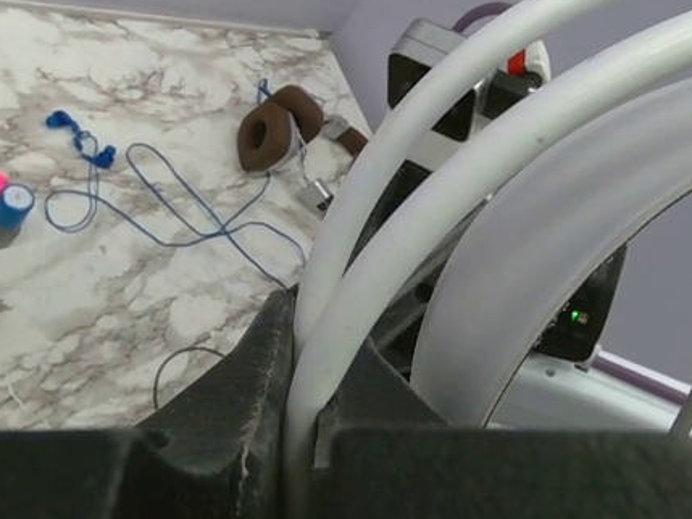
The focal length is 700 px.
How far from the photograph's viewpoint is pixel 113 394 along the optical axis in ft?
2.001

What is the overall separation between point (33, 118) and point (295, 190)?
1.020ft

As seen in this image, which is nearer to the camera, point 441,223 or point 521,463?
point 521,463

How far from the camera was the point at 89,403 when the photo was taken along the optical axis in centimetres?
59.3

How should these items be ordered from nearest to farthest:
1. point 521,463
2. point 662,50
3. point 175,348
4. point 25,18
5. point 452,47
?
point 521,463 → point 662,50 → point 452,47 → point 175,348 → point 25,18

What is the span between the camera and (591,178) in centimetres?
11.2

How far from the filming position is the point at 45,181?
25.84 inches

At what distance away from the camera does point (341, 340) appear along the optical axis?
97 millimetres

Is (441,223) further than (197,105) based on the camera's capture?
No

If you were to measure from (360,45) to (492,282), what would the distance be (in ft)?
3.246

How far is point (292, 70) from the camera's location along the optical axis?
0.961 m

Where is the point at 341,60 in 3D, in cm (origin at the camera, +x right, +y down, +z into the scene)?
(-0.8, -31.3, 108.0)

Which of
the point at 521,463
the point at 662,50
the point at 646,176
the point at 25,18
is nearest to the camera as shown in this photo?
the point at 521,463

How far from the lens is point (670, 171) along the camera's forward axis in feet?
0.347

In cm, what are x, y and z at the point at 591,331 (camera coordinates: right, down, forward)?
(12.6, 3.6, 36.0)

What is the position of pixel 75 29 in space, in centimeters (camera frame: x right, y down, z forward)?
(-29.9, -25.4, 75.5)

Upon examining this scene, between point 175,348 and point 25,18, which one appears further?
point 25,18

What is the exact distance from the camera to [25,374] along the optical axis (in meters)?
0.571

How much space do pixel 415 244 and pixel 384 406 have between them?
2.2 centimetres

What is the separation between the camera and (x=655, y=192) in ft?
0.348

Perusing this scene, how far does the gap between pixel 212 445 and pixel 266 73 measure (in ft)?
2.955

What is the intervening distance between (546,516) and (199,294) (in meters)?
0.696

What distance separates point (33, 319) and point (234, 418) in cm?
57.1
